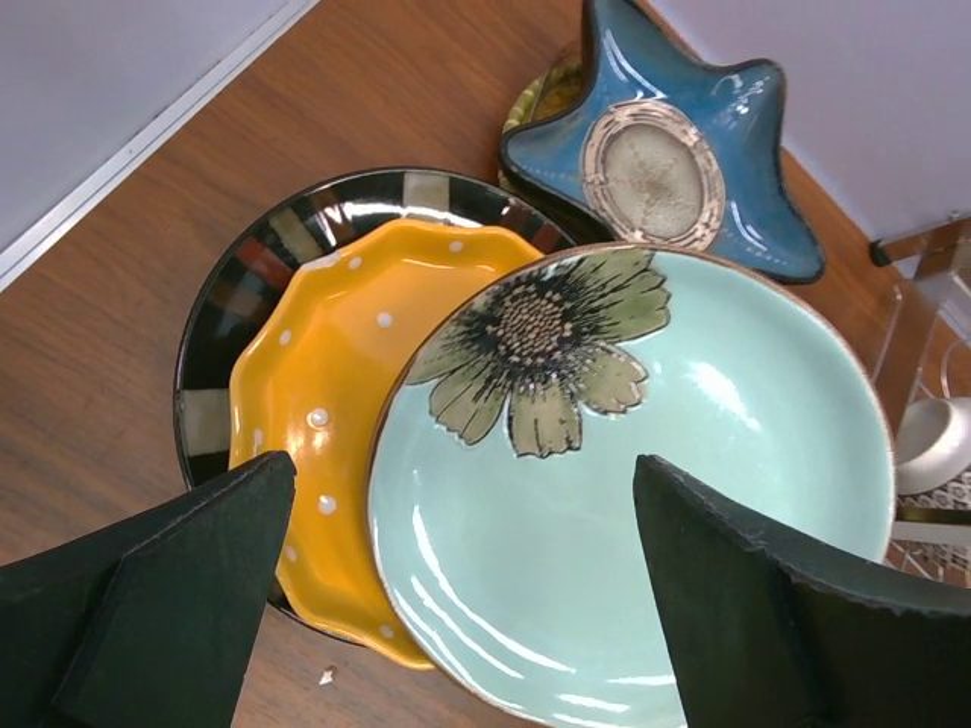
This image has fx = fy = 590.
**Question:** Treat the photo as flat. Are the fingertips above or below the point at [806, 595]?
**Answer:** above

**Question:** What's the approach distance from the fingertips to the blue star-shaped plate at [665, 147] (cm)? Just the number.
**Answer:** 27

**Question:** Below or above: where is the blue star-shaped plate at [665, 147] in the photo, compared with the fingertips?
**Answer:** above

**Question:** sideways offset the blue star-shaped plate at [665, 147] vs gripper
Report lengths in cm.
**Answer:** right: 12

